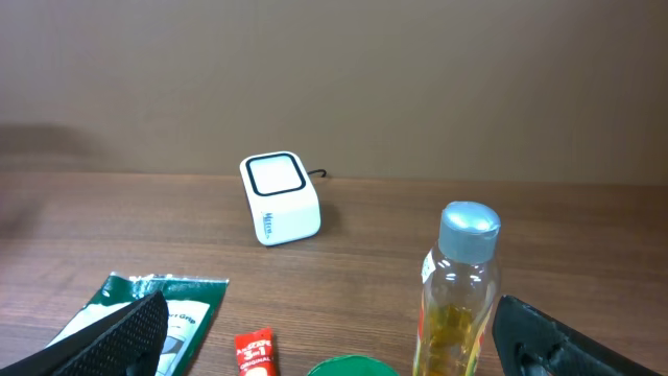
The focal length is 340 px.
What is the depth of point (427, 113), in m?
0.570
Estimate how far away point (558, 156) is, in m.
0.570
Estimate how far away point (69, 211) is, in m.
0.556
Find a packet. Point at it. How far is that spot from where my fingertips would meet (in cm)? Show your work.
Where the fingertips would meet: at (329, 311), depth ≈ 9.5 cm
Packet: at (254, 345), depth ≈ 29.4 cm
Forward = object depth − fingertip depth = 29.4 − 9.5 = 19.9 cm
Right of the fingertips ≈ -6.7 cm
Down from the fingertips ≈ 10.3 cm
Total distance = √(forward² + right² + down²) = √(19.9² + (-6.7)² + 10.3²) = 23.4 cm
